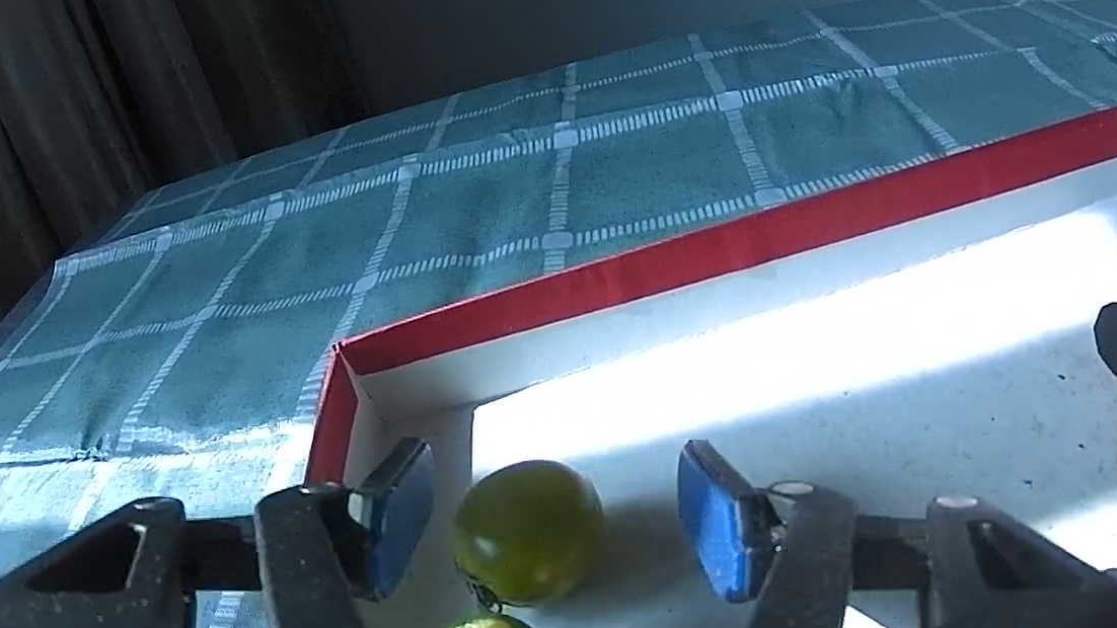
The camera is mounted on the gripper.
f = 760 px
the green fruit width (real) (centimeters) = 3.6
